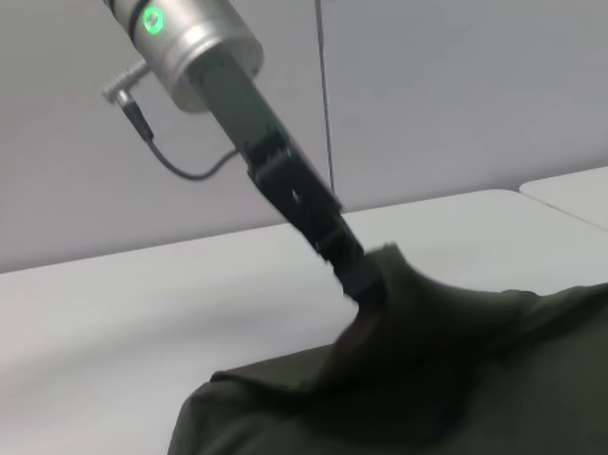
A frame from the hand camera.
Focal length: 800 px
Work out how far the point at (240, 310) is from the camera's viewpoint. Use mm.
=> 655 millimeters.
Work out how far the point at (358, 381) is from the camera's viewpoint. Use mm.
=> 496 millimeters.
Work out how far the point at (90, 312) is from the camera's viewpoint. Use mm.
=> 679 millimeters.
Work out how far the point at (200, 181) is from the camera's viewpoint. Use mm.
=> 830 millimeters.
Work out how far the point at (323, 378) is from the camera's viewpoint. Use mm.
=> 492 millimeters.
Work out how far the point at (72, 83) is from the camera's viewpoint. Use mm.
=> 764 millimeters.
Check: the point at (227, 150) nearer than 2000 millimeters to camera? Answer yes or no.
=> Yes.
